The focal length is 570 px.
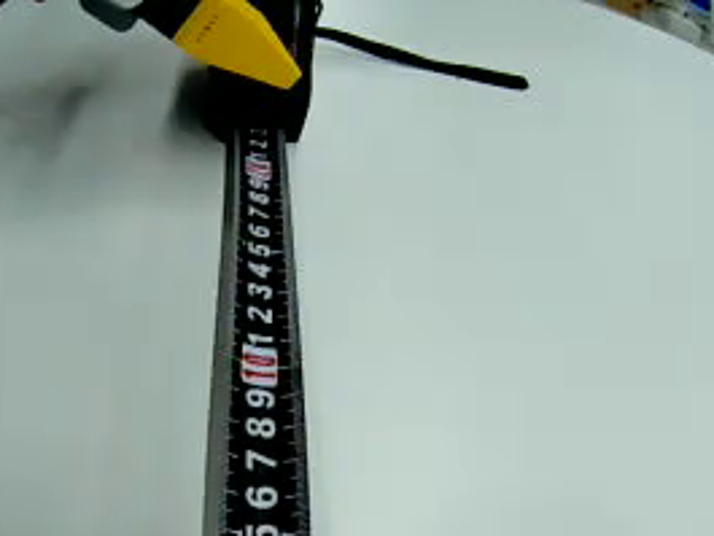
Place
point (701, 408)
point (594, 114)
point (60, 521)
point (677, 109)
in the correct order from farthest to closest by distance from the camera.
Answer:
point (677, 109) > point (594, 114) > point (701, 408) > point (60, 521)

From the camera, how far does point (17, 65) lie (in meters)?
0.323

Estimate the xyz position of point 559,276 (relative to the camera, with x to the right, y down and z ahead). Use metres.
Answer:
(0.084, 0.000, 0.228)

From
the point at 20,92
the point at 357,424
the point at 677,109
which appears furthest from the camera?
the point at 677,109

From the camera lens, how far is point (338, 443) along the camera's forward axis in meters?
0.159

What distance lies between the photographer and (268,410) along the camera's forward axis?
147 millimetres

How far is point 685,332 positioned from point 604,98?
8.88 inches

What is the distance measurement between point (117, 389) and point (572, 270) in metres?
0.184

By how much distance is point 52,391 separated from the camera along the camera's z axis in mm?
155

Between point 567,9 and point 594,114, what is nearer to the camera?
point 594,114

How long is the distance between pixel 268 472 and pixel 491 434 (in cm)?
7.5

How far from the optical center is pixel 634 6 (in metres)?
3.713

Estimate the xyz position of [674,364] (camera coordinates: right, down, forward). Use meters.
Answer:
(0.132, 0.030, 0.208)

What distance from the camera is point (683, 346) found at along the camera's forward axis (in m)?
0.217

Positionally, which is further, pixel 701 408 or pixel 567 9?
pixel 567 9

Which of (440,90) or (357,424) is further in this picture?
(440,90)

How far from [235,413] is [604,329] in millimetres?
149

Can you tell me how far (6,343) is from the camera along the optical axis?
165mm

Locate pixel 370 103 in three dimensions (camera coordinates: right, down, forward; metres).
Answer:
(0.009, -0.091, 0.304)

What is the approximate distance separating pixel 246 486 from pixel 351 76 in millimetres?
263

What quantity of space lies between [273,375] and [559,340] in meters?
0.109

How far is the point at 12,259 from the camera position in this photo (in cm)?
19.2

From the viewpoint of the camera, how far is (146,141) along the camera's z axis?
255 mm
